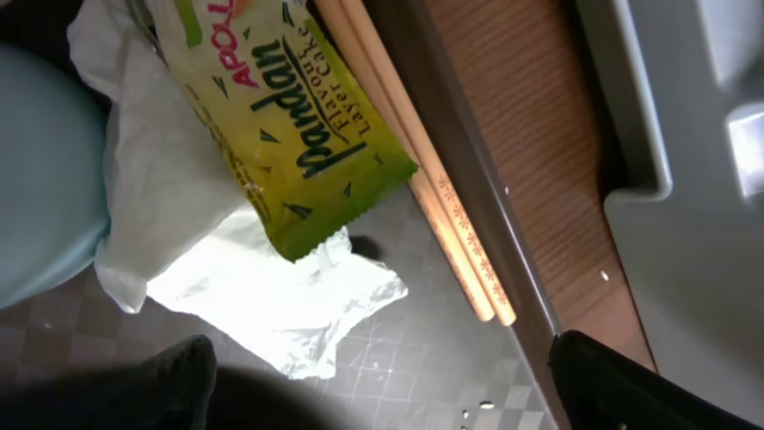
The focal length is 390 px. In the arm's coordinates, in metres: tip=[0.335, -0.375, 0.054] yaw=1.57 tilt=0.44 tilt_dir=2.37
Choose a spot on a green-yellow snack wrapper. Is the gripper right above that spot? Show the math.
Green-yellow snack wrapper: at (316, 159)
Going straight down, the gripper lands at: (345, 295)
Gap right in the picture ~ -0.009 m
Gap up in the picture ~ 0.047 m
Picture right, in the arm's axes = (cos(yaw), sin(yaw)) = (cos(1.57), sin(1.57)) = (0.001, 1.000)
Picture up, in the arm's axes = (-sin(yaw), cos(yaw)) = (-1.000, 0.001)
Move = gap right * picture right + gap up * picture up = -0.009 * (0.001, 1.000) + 0.047 * (-1.000, 0.001) = (-0.047, -0.009) m
Goal = tip + move = (0.335, -0.375) + (-0.047, -0.009) = (0.288, -0.384) m
Length of the move = sqrt((-0.047)**2 + (-0.009)**2) = 0.048 m
Lined up (within 0.02 m)? 0.048 >= 0.02, so no
